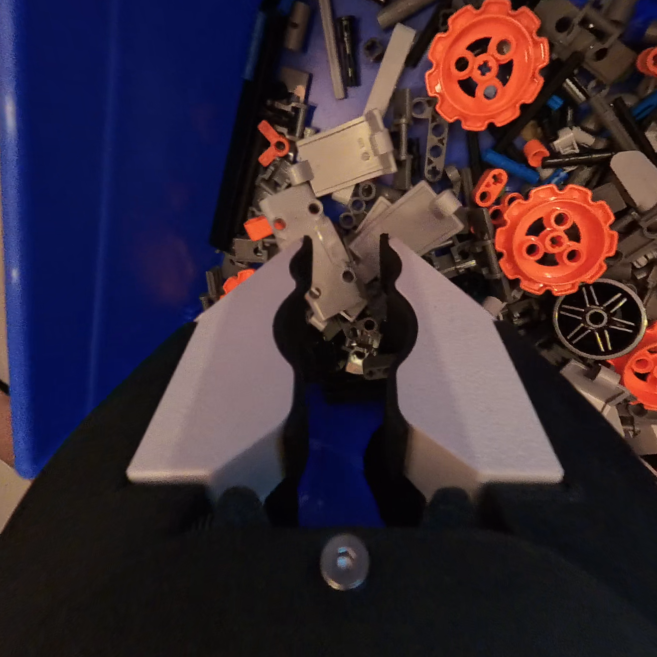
I wonder if the spot at pixel (246,362) is further away from the camera than the spot at pixel (414,223). Write 1 for yes and 0 for no.
Answer:
0
What distance is the spot at pixel (499,69) from the camera at, in cm?
Answer:
13.2
what is distance of the spot at pixel (83,327) to the camera
In cm, please.
Answer:
13.9
depth from camera for the spot at pixel (529,117)
In cm, please.
Answer:
13.6
Tell me the distance from the camera to the spot at pixel (654,50). In cm, please.
Answer:
11.2
